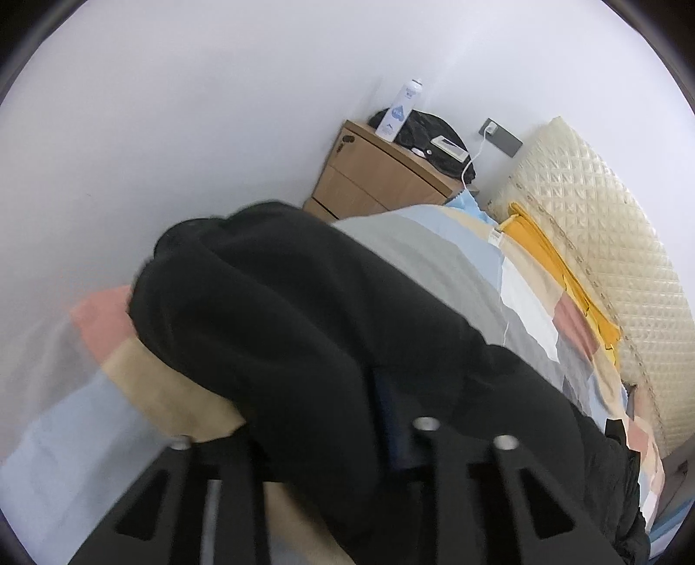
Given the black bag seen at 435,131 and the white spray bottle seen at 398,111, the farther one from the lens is the black bag.
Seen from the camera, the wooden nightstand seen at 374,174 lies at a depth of 70.0cm.
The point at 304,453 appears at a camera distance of 8.6cm.
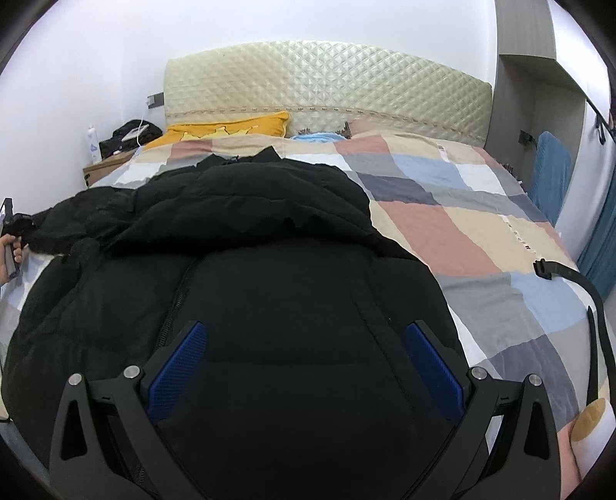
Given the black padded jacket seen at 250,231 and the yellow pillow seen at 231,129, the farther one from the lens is the yellow pillow.
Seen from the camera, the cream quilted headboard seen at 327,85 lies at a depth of 88.3cm.
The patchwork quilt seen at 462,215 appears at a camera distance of 48.5cm.
